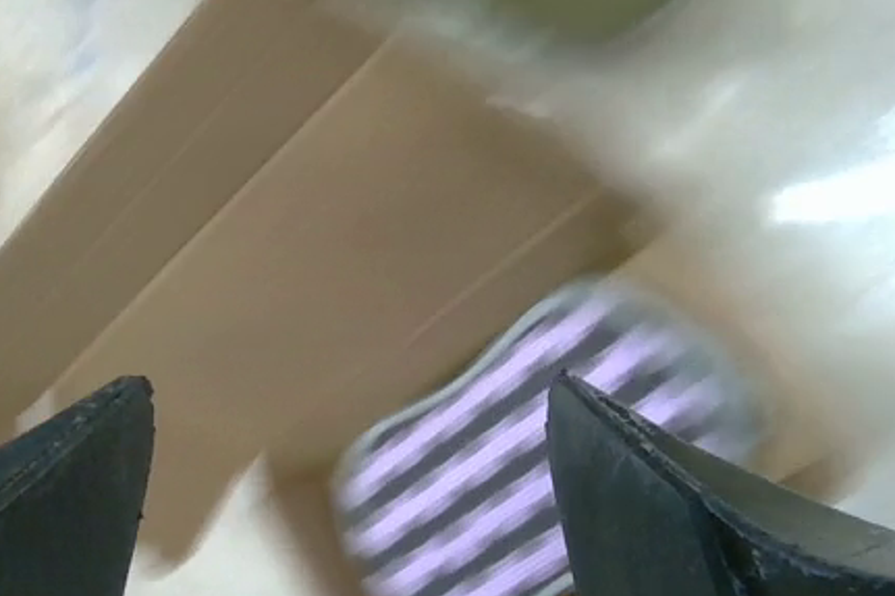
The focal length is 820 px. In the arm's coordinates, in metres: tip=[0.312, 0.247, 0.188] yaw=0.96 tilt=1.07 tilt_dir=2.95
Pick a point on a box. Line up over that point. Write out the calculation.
Box: pixel (302, 225)
Where the gripper would land: (620, 369)
Gap right in the picture ≈ -0.056 m
Gap up in the picture ≈ 0.041 m
Picture right, in the arm's axes = (cos(yaw), sin(yaw)) = (cos(0.96), sin(0.96)) = (0.574, 0.819)
Picture up, in the arm's axes = (-sin(yaw), cos(yaw)) = (-0.819, 0.574)
Move = gap right * picture right + gap up * picture up = -0.056 * (0.574, 0.819) + 0.041 * (-0.819, 0.574) = (-0.066, -0.022) m
New position = tip + move = (0.312, 0.247) + (-0.066, -0.022) = (0.246, 0.225) m
Length of the move = sqrt((-0.066)^2 + (-0.022)^2) = 0.070 m
Lined up before moving (within 0.02 m)? 0.070 >= 0.02, so no
